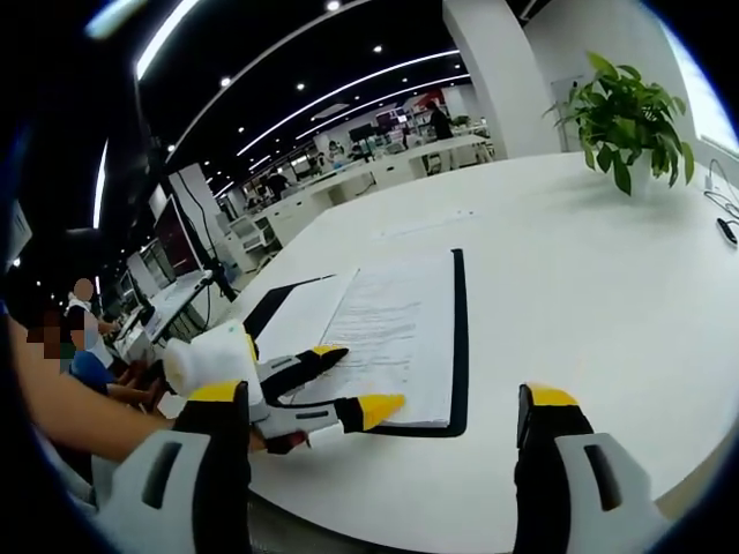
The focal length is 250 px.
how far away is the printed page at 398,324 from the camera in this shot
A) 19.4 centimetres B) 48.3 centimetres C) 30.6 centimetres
C

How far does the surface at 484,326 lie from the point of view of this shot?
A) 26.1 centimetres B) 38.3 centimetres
A

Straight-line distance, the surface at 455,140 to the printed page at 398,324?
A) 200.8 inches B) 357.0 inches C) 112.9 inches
C

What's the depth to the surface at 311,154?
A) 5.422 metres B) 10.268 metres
A

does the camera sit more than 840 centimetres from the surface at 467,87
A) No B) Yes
A

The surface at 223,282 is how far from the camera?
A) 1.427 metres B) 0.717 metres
B

